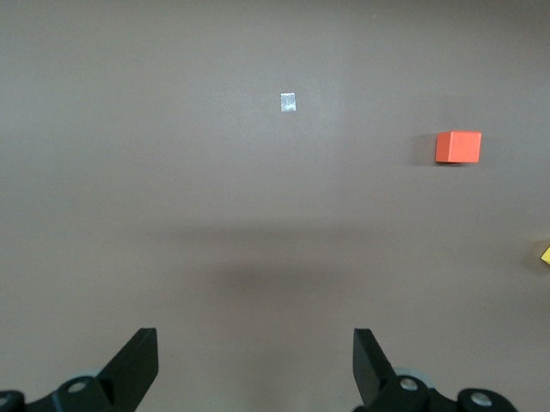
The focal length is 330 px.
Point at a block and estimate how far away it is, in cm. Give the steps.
Location: (459, 146)
Edge pixels: (458, 130), (458, 162)
Apparent span = 162 - 130 = 32 px
Actual span ≈ 5.0 cm
Distance = focal length × actual span / apparent span = 330 × 5.0 / 32 = 51.6 cm
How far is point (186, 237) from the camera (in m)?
0.60
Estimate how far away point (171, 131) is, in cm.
57.2
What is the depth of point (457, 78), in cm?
55.5
